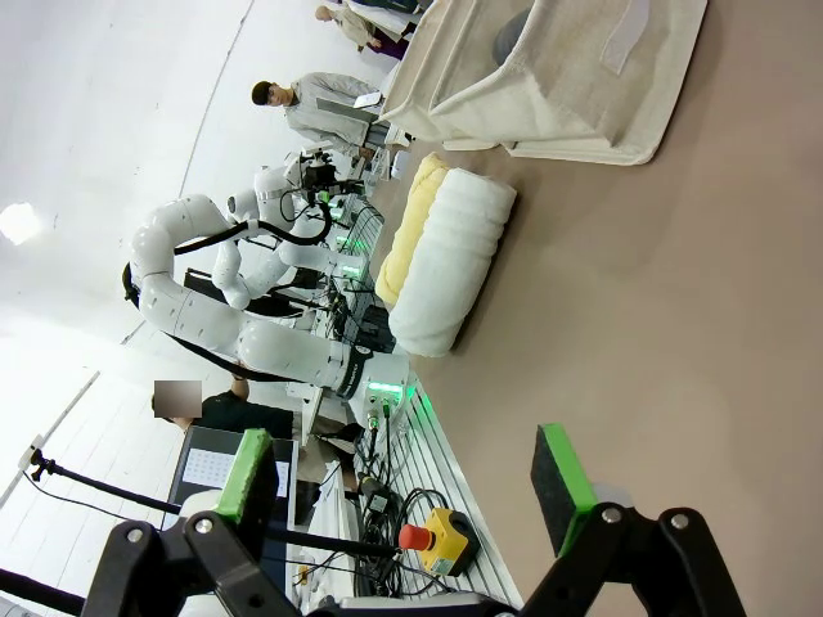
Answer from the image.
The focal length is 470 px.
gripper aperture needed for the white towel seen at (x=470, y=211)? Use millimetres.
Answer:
Around 82 millimetres.
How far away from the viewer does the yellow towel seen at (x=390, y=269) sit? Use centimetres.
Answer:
Around 66.1 centimetres.
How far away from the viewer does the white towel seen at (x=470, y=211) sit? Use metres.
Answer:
Around 0.475 metres.
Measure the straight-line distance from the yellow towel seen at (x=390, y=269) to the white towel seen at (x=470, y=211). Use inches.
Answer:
Around 8.3 inches.
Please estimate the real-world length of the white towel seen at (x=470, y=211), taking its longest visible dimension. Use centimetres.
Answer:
Around 20.5 centimetres.
